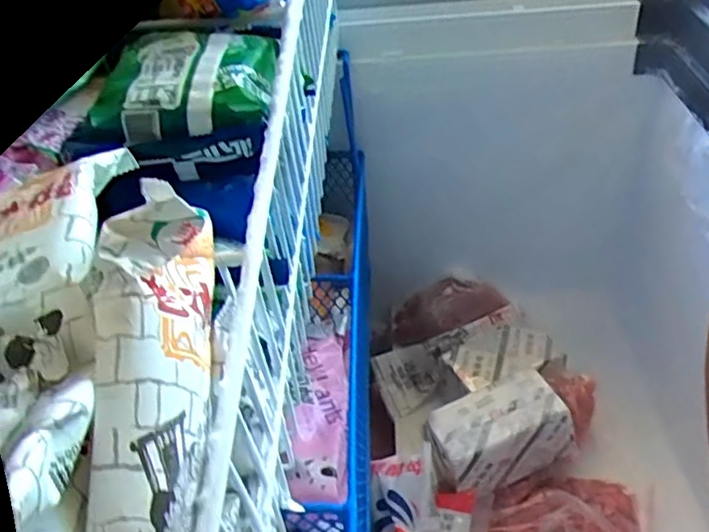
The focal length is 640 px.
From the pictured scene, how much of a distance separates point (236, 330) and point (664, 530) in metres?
0.529

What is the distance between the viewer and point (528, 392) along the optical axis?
1.962 ft

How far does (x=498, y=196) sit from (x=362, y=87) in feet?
0.732

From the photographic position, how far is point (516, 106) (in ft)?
2.264

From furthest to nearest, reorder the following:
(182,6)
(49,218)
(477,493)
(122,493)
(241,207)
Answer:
1. (477,493)
2. (182,6)
3. (241,207)
4. (49,218)
5. (122,493)

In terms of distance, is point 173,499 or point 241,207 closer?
point 173,499

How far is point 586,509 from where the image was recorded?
0.559 m

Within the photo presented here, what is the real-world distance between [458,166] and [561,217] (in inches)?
5.15

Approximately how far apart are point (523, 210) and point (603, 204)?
9.2cm

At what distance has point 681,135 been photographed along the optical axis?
58.8 cm

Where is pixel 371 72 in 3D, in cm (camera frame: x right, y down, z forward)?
(1.7, -19.5, 64.4)

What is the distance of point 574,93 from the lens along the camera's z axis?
66.5 centimetres

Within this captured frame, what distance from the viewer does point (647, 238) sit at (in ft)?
2.316

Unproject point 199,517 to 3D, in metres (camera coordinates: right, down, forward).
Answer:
(-0.046, 0.075, 0.191)

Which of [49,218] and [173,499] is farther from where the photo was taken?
[49,218]

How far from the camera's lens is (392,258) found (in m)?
0.775

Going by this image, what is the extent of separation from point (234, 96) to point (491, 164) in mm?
471

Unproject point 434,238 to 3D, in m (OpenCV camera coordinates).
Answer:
(0.098, -0.033, 0.785)

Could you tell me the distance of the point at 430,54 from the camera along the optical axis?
647 millimetres

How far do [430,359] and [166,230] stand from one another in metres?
0.557

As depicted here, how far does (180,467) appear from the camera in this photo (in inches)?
7.40

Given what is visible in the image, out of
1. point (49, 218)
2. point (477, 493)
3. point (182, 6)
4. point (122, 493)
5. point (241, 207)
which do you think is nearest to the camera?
point (122, 493)

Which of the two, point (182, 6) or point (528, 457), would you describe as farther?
point (528, 457)
